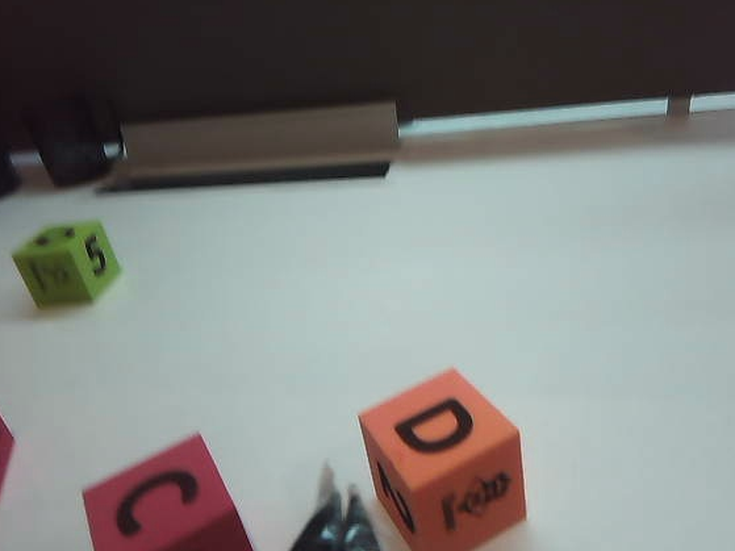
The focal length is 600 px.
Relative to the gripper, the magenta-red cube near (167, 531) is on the left.
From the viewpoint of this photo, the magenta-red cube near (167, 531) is 22.5 cm away.
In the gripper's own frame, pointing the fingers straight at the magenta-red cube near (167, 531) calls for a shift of 7.9 cm left and 11.7 cm down.
